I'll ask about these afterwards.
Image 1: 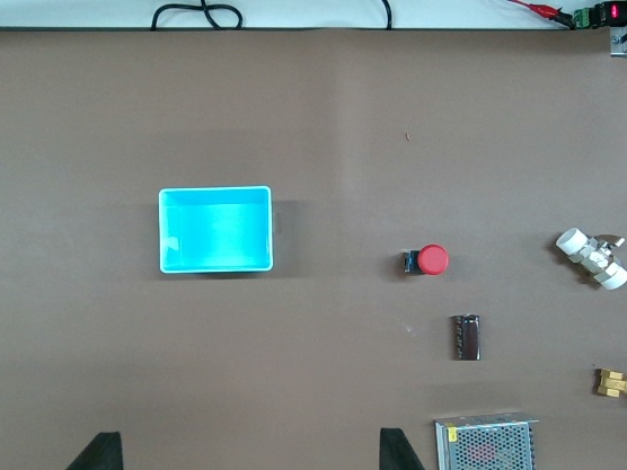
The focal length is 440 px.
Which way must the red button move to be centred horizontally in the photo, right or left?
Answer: left
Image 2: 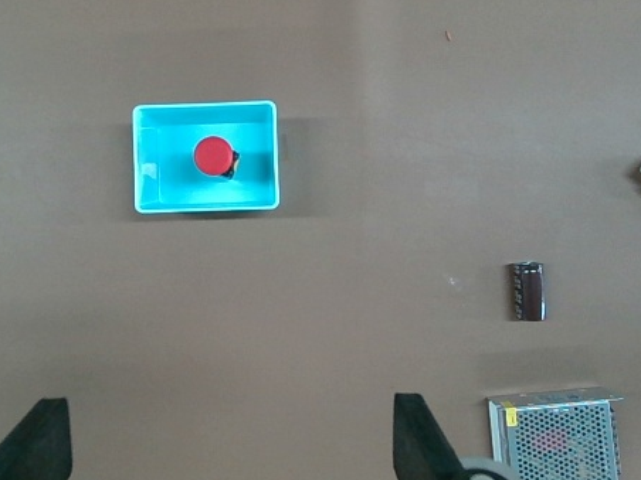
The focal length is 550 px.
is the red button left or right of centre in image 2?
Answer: left
